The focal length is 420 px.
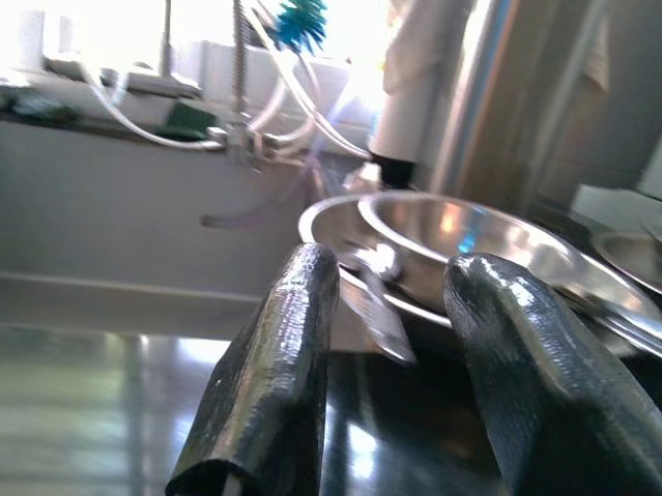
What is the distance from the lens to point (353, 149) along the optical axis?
1.800 ft

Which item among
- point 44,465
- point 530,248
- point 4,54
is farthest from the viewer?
point 4,54

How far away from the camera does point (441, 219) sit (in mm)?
268

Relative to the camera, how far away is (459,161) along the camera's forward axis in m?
0.392

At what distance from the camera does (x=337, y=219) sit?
243mm

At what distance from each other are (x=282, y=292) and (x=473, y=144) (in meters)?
0.358

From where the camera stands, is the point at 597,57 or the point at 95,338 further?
the point at 597,57

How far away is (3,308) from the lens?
536 millimetres

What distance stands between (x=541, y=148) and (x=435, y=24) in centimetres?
17.4

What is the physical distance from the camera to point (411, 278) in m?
0.205

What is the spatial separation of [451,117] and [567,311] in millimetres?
356

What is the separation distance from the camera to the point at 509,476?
6.9cm

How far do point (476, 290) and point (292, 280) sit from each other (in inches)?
1.39

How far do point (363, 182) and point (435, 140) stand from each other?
8.6 centimetres

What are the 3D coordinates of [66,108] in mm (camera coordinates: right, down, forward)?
(-338, -179, 532)

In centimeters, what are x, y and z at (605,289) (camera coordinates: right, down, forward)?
(14.7, 2.2, 22.2)

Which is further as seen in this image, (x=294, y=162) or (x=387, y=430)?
(x=294, y=162)

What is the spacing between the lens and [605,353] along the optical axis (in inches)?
2.40

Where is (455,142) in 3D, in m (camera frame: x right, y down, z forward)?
(0.116, -0.099, 0.389)

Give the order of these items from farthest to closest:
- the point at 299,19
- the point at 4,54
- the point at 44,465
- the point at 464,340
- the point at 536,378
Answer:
the point at 4,54
the point at 299,19
the point at 44,465
the point at 464,340
the point at 536,378

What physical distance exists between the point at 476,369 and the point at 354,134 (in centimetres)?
54.5

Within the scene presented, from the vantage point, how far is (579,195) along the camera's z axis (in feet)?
2.019

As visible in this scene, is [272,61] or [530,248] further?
[272,61]
